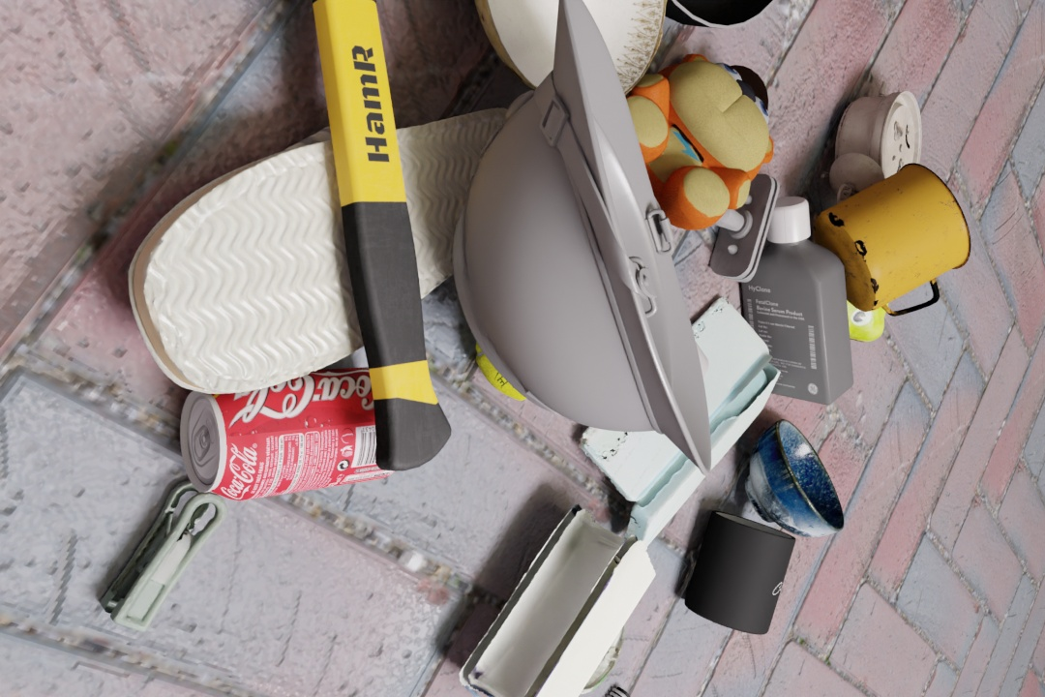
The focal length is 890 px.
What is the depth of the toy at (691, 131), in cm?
62.6
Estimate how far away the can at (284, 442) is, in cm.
47.3
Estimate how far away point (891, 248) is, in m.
0.722
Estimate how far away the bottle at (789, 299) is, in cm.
77.0
